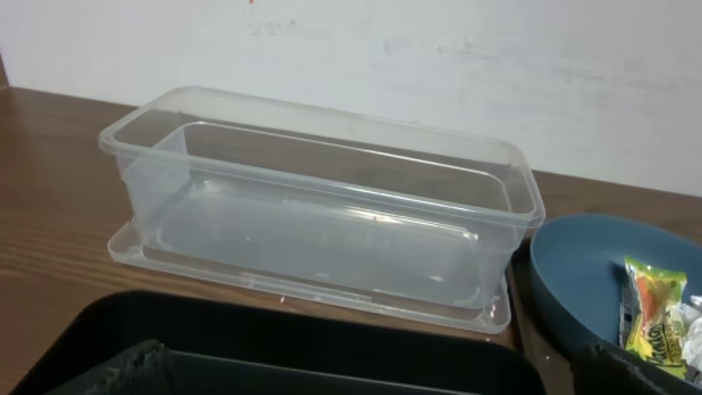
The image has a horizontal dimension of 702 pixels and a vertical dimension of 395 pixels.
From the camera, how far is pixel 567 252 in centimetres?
38.9

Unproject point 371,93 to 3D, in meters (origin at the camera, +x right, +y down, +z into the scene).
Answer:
(0.028, -0.139, 0.583)

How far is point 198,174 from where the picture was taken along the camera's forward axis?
314mm

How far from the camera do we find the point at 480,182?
1.280 ft

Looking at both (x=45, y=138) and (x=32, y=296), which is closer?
(x=32, y=296)

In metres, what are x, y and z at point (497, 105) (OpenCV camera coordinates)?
(0.195, -0.123, 0.569)

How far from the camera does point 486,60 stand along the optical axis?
544 mm

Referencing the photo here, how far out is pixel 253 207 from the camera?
323 mm

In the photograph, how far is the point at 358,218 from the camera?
30.8 cm

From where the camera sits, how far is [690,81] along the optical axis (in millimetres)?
523

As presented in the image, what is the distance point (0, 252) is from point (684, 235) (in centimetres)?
69.0

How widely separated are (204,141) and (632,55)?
51.4cm

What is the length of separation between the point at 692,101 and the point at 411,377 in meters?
0.537

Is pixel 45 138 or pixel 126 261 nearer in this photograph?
pixel 126 261

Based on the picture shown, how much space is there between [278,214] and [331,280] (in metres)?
0.073

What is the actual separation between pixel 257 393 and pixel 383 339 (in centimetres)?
8.2

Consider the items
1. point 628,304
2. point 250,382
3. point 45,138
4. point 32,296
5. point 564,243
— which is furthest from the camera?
point 45,138

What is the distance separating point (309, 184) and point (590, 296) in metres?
0.268

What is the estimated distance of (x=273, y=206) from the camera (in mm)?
317

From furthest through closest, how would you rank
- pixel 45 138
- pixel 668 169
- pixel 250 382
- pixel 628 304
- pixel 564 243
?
1. pixel 668 169
2. pixel 45 138
3. pixel 564 243
4. pixel 628 304
5. pixel 250 382

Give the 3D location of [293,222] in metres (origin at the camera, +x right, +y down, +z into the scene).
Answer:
(-0.043, 0.018, 0.323)

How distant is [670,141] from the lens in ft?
1.841

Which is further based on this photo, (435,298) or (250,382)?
(435,298)
